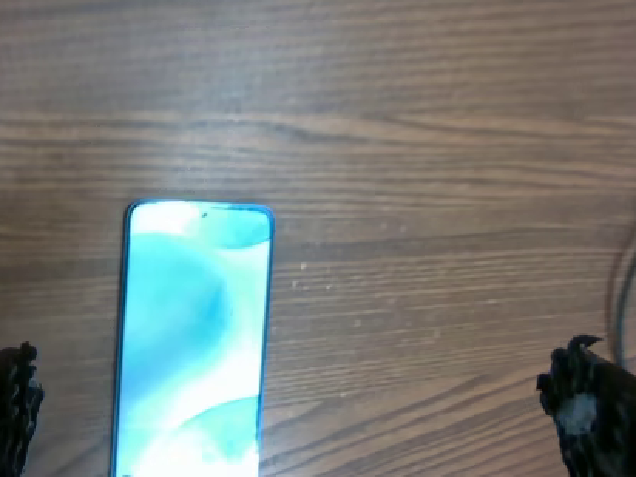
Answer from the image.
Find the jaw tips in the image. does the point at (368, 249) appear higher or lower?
higher
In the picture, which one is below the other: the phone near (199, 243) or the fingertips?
the fingertips
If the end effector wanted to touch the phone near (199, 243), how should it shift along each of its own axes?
left 39 mm; down 61 mm; forward 150 mm
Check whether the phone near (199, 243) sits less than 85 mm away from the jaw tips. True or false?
false
